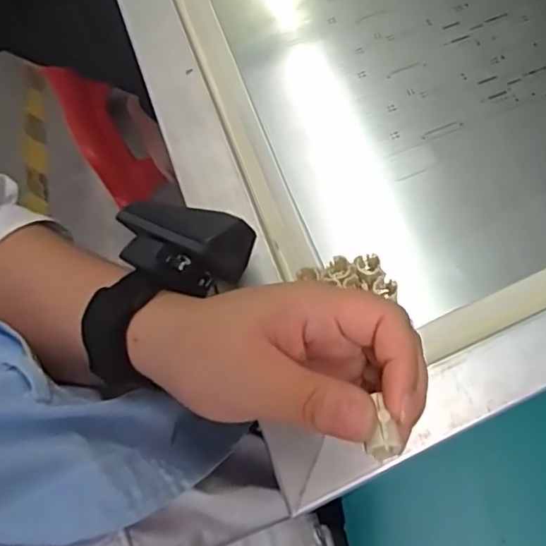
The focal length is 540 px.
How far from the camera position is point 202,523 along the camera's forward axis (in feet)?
0.971

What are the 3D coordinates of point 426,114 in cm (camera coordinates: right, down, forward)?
(10.8, -11.2, 35.6)

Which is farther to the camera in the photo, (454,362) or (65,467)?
(454,362)

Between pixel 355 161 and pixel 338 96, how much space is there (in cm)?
5.6

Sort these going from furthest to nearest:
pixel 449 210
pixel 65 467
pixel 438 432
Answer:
pixel 449 210 > pixel 438 432 > pixel 65 467

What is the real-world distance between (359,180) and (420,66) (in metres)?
0.104

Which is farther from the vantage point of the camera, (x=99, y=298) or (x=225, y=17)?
(x=225, y=17)

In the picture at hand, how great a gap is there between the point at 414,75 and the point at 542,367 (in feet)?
0.732

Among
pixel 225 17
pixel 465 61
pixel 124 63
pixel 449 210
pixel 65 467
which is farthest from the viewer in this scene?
pixel 124 63

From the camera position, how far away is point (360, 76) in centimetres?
37.8

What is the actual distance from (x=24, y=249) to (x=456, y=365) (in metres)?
0.251

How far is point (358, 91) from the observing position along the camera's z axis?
374 millimetres

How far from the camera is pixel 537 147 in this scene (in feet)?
1.083

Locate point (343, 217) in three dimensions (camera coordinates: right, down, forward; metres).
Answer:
(0.048, -0.037, 0.346)

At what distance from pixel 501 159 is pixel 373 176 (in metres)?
0.087

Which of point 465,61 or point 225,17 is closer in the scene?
point 465,61

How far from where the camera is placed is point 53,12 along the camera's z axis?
77.1 centimetres

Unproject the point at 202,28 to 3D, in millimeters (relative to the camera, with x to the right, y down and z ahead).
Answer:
(-47, -184, 409)

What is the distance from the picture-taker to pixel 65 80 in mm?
1043

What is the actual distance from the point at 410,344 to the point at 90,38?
2.406 ft

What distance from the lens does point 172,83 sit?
1.239 ft

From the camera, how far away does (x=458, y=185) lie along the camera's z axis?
0.333 meters

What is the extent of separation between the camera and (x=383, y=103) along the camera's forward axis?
1.195 ft
